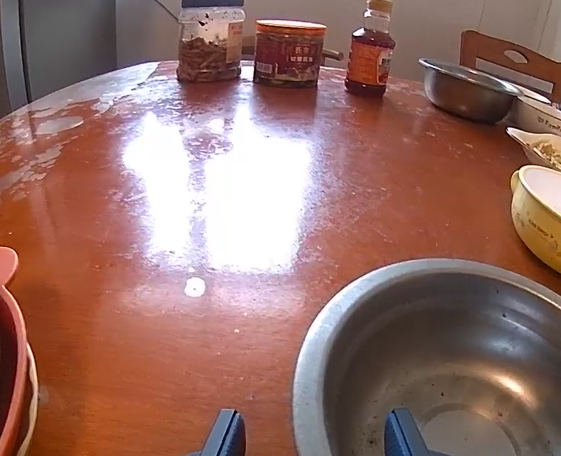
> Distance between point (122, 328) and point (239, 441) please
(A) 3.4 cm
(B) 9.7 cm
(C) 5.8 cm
B
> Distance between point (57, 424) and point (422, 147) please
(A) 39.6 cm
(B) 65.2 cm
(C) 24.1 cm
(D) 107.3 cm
A
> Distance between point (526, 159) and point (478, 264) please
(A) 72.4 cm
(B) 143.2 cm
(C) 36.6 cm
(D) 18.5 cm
C
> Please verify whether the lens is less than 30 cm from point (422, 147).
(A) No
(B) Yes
A
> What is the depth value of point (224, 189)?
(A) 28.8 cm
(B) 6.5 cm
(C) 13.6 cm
A
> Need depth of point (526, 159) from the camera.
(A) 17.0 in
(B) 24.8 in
A
